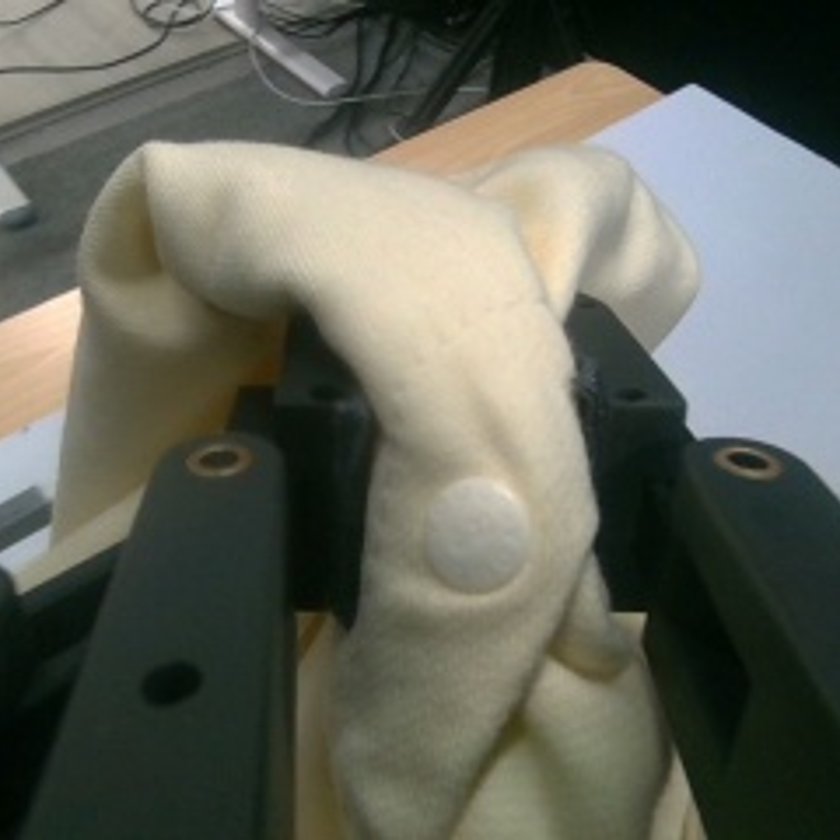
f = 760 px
Operator: With an aperture of 25 millimetres, is the gripper too narrow for the round white snap button?
Options: Yes | No
Robot: No
Operator: Toward the cloth seen at column 439, row 351 in the image: is the round white snap button moved up or down?
Options: up | down
Robot: up
